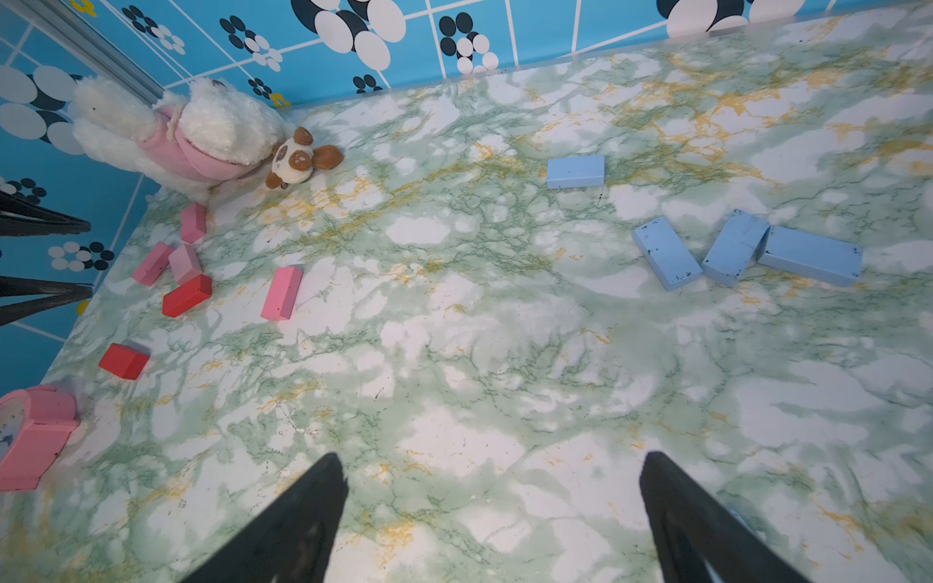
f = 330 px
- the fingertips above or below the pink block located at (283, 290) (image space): Below
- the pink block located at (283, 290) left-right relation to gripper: Left
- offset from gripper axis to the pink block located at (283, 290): 24 centimetres to the left and 9 centimetres down
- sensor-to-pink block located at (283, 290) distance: 39 centimetres
